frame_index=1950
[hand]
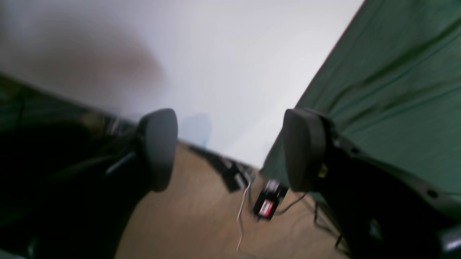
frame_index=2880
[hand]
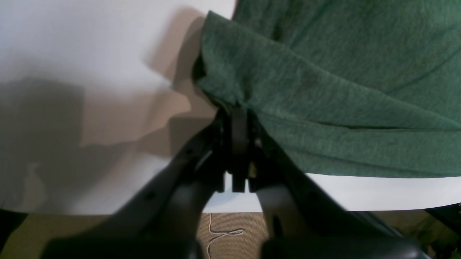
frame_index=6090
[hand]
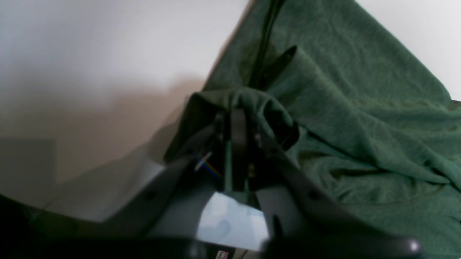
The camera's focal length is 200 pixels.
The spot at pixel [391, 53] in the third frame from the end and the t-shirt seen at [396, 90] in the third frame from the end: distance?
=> 4.6 centimeters
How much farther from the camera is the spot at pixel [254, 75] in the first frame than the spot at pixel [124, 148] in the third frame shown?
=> 12.5 centimeters
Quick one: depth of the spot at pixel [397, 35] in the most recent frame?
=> 18.0 centimeters
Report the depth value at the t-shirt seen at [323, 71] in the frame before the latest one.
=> 12.4 centimeters
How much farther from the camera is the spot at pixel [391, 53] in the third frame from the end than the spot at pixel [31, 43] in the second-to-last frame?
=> 15.0 centimeters
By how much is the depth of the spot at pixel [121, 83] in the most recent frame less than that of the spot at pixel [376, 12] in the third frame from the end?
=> 11.0 centimeters
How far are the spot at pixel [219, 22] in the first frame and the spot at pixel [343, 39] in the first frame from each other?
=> 14.6 centimeters
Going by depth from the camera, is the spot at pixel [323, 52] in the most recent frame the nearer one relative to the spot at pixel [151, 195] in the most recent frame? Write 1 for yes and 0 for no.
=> 0
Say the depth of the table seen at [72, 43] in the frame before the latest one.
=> 8.6 centimeters
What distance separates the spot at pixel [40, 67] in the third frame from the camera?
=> 10.0 centimeters
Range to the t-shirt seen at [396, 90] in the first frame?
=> 24.3 centimeters
